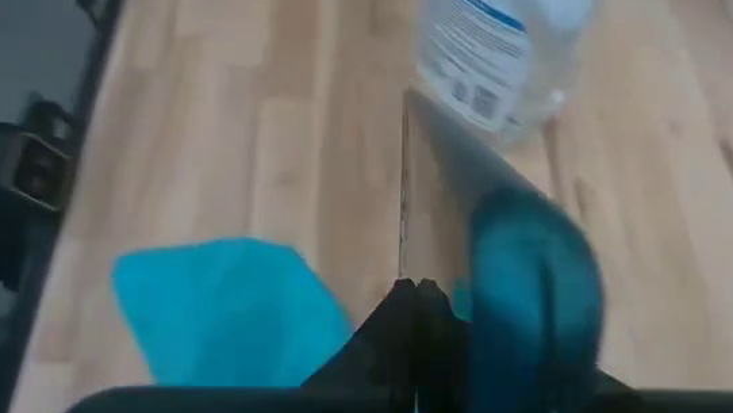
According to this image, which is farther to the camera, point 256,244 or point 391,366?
point 256,244

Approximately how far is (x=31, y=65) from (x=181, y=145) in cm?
17.6

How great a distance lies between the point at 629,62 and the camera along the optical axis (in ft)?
1.16

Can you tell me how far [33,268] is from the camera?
0.32 metres

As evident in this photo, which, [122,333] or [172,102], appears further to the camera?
[172,102]

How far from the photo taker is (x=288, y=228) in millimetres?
318

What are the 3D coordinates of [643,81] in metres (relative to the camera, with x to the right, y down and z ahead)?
(0.223, -0.101, 0.344)

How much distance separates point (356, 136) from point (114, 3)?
282 mm

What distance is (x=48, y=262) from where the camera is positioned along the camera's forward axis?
325mm

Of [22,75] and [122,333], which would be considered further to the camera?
[22,75]

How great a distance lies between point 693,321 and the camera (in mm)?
267

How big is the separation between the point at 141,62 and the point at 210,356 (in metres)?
0.27

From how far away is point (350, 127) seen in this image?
0.35 m

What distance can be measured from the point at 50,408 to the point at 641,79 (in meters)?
0.49

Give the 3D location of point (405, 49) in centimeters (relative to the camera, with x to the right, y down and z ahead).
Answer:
(3.3, -13.4, 37.8)

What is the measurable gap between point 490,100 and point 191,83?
0.25 m

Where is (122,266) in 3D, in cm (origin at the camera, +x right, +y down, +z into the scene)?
(-17.2, 4.2, 31.6)

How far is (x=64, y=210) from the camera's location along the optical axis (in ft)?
1.11

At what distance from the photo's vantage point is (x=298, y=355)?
0.911 feet

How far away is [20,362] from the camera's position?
29.6 centimetres

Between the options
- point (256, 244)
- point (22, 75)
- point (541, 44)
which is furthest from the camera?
point (22, 75)

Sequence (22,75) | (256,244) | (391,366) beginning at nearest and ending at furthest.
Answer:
(391,366)
(256,244)
(22,75)

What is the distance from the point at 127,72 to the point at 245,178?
0.16 m
